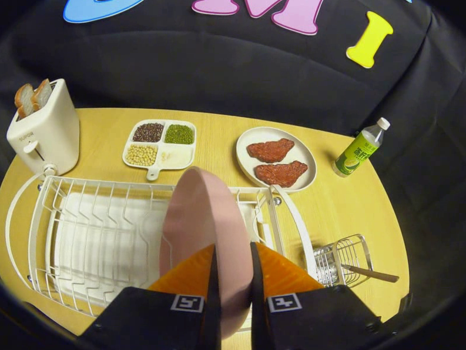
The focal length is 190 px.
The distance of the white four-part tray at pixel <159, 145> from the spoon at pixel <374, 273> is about 50.9 centimetres.
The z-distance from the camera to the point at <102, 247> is 25.1 centimetres.
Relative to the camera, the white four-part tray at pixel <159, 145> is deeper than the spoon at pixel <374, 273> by 20.7 centimetres.
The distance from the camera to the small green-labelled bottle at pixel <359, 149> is 40.2 centimetres.
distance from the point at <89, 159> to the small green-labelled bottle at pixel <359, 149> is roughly 65.3 centimetres
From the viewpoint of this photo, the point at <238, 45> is 39.9 centimetres away.
